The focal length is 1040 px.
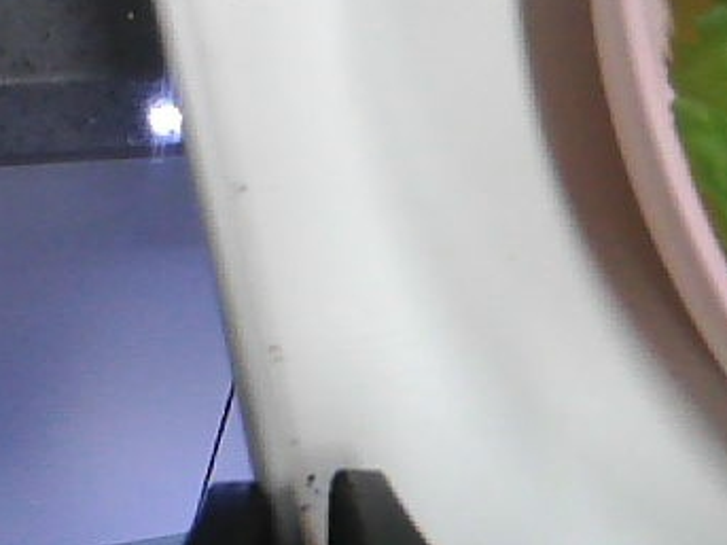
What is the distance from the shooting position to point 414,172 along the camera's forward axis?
0.146m

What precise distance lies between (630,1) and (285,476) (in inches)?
2.94

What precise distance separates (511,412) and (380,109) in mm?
46

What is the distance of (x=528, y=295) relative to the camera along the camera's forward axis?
15.2 centimetres

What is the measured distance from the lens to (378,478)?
11.3 cm

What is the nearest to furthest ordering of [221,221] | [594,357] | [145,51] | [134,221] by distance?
[221,221], [594,357], [145,51], [134,221]

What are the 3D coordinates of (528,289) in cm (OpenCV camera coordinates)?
(2.4, 0.2, 15.2)

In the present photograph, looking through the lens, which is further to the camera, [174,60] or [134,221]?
[134,221]

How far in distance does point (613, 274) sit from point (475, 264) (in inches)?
0.86

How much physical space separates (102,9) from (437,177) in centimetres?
22.1

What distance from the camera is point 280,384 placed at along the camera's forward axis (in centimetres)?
13.0

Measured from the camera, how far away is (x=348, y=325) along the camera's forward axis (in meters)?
0.136

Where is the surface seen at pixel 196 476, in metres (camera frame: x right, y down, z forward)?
(-0.124, 0.151, 0.762)

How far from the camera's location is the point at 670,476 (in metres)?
0.154

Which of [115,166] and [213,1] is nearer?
[213,1]

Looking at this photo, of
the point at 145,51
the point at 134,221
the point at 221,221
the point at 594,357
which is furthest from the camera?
the point at 134,221

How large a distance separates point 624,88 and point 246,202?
5.2 cm

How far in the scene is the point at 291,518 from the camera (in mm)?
119

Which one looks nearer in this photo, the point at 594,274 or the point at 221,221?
the point at 221,221

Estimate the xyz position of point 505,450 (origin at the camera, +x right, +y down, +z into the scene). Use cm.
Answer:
(2.0, 2.5, 14.7)

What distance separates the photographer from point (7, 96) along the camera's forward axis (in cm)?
31.6

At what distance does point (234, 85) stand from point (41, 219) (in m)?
0.259

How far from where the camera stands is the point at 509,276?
0.151m
